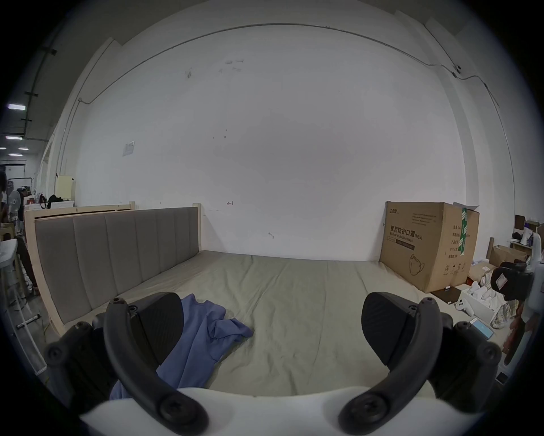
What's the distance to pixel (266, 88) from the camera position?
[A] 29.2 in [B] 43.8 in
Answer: B
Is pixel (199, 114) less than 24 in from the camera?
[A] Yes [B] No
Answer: B
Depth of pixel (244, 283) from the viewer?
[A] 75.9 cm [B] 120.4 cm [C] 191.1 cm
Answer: A
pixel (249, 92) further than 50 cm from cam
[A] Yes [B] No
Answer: A
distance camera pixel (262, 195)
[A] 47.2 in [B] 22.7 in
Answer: A
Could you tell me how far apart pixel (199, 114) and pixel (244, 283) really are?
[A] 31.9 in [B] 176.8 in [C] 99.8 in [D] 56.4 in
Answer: D
